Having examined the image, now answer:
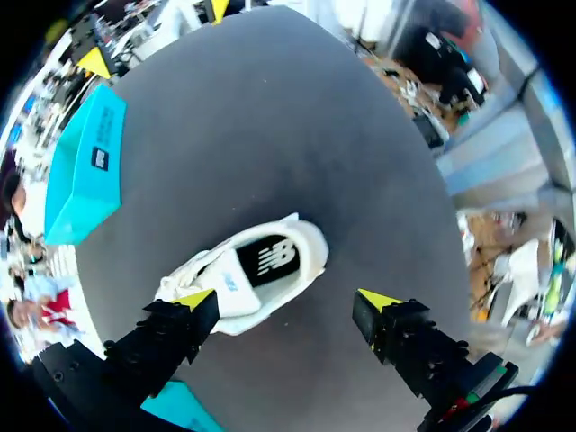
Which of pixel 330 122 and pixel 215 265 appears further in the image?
pixel 330 122

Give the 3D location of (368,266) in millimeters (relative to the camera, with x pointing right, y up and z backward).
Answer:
(126, -71, -268)

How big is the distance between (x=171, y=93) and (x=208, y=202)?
33.7cm

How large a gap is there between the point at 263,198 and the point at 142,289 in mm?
301

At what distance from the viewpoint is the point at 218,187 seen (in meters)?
0.294

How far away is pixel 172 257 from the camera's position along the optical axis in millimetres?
284

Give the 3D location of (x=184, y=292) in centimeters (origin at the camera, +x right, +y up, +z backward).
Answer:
(-12.2, -8.6, -19.5)

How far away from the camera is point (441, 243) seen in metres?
0.264

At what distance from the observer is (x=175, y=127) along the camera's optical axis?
317 mm

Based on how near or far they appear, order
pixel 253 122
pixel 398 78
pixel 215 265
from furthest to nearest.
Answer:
pixel 398 78 → pixel 253 122 → pixel 215 265

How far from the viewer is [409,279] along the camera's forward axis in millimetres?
261

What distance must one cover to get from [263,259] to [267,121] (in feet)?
0.773

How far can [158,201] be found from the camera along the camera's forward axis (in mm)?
298

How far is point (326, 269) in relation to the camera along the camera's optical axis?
0.889 feet

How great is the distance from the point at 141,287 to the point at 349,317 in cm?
38.6

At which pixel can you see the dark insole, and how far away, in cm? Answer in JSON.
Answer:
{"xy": [271, 259], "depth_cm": 23.7}

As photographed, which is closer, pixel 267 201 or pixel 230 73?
pixel 267 201

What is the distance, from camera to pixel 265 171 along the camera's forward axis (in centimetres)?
29.3
